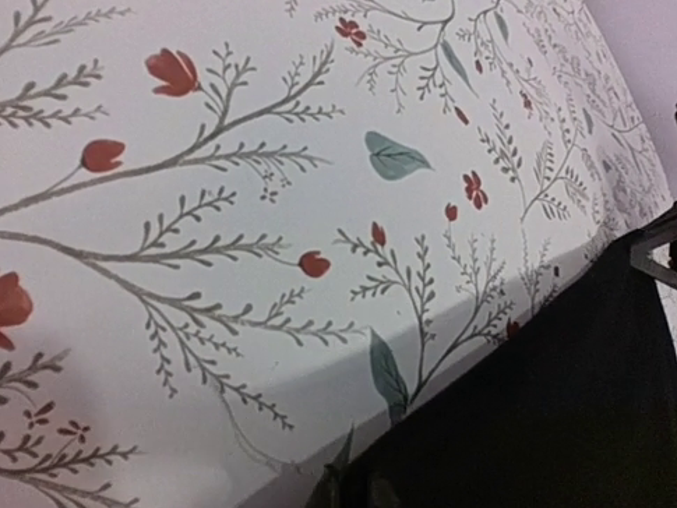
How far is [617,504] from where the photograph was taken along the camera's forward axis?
0.184 meters

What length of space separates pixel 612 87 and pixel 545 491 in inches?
18.21

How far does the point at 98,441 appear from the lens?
8.3 centimetres

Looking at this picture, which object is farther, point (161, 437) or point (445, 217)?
point (445, 217)

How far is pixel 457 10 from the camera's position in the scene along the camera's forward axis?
23.7cm

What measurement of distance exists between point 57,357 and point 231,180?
0.200 feet

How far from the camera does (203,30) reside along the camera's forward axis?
0.126 meters

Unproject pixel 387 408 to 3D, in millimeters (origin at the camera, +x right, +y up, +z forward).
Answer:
(14, -44, 131)

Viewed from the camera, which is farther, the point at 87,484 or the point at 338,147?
the point at 338,147

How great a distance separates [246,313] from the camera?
112mm

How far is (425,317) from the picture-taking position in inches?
5.91

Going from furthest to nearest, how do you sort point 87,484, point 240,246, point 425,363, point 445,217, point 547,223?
1. point 547,223
2. point 445,217
3. point 425,363
4. point 240,246
5. point 87,484

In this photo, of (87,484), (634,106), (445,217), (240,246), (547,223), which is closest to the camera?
(87,484)

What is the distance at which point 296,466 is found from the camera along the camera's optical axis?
10.8cm

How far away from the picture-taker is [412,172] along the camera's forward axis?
0.167m

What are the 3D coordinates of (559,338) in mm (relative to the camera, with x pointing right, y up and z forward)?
(96, -37, 191)

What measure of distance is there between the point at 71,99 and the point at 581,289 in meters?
0.233

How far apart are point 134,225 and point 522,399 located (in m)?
0.145

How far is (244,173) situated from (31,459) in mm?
86

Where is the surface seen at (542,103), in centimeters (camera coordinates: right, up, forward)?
(13.0, 9.6, 27.5)

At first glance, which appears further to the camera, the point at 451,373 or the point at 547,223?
the point at 547,223

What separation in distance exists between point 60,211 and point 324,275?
70 millimetres

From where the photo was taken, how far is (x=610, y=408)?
201 mm
